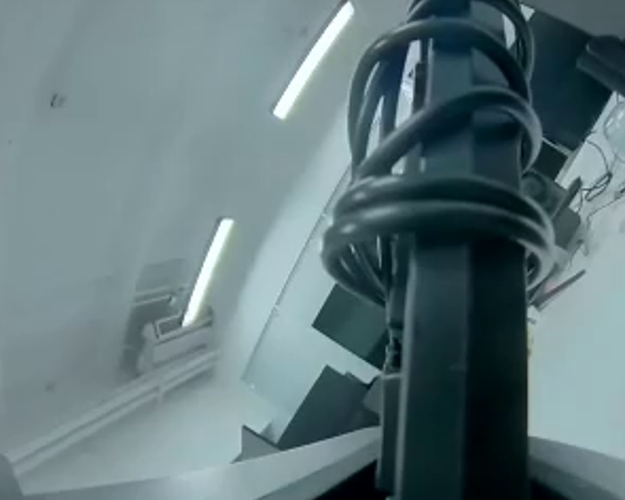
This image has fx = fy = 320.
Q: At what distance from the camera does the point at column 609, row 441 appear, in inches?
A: ~9 inches
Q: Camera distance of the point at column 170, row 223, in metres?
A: ~3.59 metres
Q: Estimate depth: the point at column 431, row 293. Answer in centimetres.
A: ~6 centimetres
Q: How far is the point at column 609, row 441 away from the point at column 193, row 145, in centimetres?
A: ~368 centimetres
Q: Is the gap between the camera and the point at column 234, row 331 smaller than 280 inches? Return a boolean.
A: true
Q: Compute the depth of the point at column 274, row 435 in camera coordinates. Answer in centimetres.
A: ~387 centimetres
